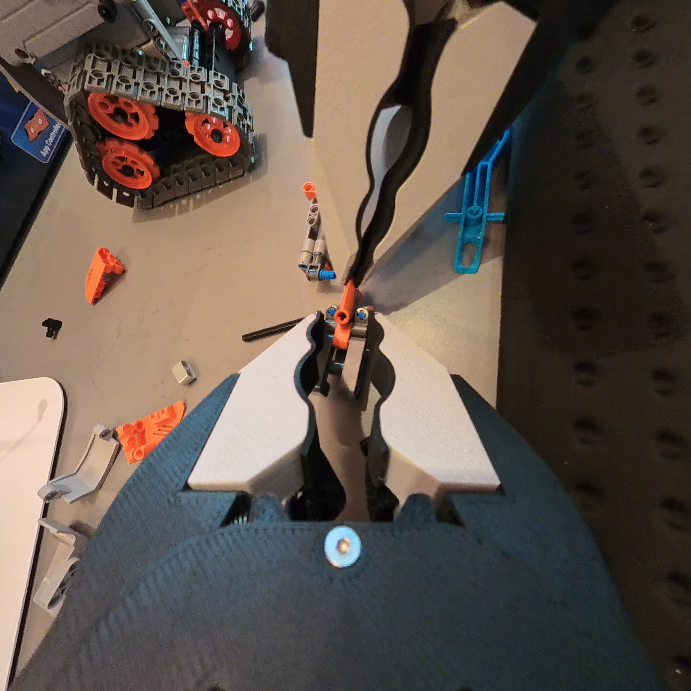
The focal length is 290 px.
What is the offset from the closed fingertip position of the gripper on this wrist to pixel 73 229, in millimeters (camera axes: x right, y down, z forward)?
(-249, -90, 113)

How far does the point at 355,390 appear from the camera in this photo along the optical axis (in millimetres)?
135

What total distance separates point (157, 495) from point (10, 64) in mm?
279

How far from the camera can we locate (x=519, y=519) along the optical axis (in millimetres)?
56

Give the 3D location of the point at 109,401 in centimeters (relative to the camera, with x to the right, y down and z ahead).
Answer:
(-16.4, 3.9, 20.2)

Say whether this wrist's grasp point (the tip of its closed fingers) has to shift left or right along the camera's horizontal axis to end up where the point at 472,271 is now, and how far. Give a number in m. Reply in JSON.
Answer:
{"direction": "right", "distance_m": 0.067}

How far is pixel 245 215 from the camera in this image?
0.210 m

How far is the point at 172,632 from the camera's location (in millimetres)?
40

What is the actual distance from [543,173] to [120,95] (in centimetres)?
23.0

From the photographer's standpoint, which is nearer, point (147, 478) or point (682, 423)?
point (147, 478)

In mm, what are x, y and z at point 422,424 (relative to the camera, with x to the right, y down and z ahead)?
(20, 21, 76)

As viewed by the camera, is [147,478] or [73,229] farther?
[73,229]

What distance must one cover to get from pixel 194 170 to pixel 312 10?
0.191 metres

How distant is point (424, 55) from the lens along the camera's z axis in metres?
0.091

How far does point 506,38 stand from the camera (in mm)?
84

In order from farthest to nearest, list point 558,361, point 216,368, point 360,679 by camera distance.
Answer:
point 216,368
point 558,361
point 360,679

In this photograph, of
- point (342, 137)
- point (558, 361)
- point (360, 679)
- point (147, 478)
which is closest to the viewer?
point (360, 679)

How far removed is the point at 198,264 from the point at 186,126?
102 millimetres

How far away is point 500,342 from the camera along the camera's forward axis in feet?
0.455

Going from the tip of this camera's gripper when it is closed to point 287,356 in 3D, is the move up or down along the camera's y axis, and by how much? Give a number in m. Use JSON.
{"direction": "down", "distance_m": 0.019}

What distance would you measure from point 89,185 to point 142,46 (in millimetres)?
158

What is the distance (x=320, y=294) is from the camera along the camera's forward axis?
6.95 inches

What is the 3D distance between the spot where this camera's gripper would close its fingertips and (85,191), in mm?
304

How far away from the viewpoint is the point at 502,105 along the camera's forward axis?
3.75 inches

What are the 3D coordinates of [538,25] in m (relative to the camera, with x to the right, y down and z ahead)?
(0.056, -0.092, 0.083)

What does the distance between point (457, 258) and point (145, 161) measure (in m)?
0.238

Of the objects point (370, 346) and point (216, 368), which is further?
point (216, 368)
